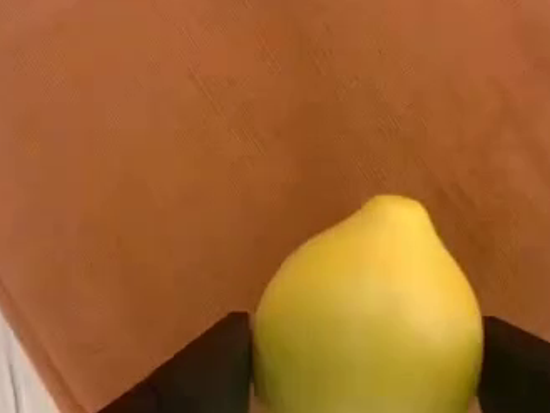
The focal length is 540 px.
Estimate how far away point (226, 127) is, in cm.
12.1
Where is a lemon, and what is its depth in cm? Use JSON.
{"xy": [366, 343], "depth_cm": 8.9}
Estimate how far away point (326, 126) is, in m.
0.119
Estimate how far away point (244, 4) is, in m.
0.118
